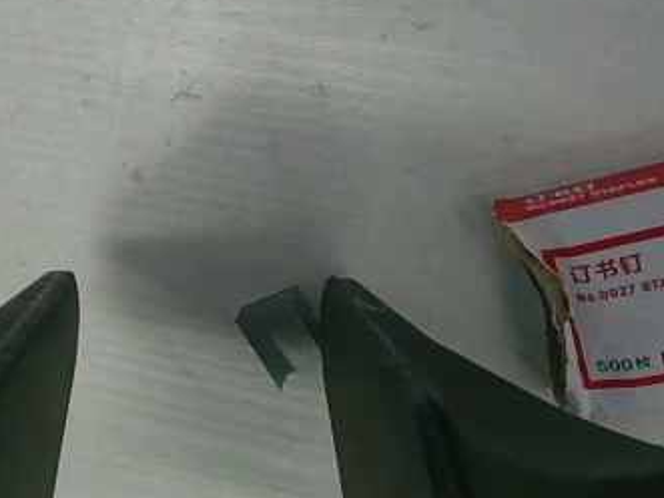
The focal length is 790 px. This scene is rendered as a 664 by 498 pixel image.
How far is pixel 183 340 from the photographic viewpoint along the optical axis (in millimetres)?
164

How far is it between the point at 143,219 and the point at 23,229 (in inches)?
1.11

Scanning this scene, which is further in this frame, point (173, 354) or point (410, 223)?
point (173, 354)

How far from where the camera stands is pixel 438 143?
0.451 ft

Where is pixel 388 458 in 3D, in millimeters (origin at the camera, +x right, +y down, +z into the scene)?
(6, 25, 99)

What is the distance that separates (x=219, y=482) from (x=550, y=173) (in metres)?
0.099

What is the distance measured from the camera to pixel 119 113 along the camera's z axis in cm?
14.4

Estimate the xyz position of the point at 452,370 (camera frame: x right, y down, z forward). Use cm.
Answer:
(1.4, 1.5, 10.1)

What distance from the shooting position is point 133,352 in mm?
168

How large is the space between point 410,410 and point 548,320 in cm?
6.3

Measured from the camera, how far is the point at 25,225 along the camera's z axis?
0.521ft

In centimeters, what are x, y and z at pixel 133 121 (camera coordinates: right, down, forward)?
(-3.7, -2.4, 14.4)

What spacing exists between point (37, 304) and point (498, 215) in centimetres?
7.5

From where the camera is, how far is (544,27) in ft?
0.414

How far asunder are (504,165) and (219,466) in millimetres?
91

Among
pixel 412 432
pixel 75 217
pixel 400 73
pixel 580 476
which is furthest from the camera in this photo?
pixel 75 217

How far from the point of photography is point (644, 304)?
0.131 m

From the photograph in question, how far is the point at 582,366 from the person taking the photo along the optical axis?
0.457ft

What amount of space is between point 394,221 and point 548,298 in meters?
0.029

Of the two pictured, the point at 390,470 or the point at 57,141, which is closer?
the point at 390,470

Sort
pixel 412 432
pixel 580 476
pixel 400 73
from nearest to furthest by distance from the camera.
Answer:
pixel 580 476
pixel 412 432
pixel 400 73

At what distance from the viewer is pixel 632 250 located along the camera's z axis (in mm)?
128

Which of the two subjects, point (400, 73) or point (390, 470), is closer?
point (390, 470)
